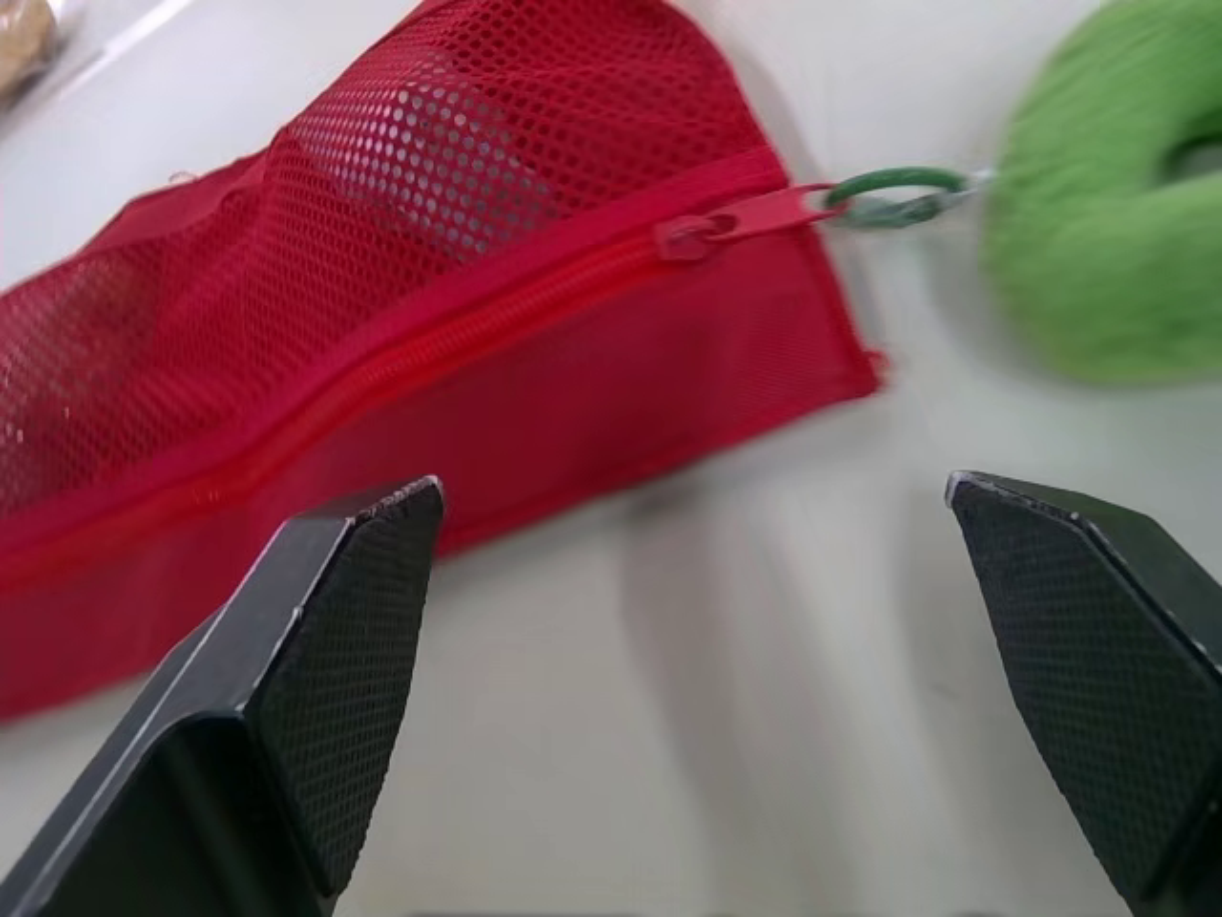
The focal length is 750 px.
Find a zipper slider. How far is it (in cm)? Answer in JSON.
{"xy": [690, 237], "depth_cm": 11.8}
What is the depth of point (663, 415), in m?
0.12
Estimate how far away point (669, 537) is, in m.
0.13
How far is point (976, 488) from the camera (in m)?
0.09
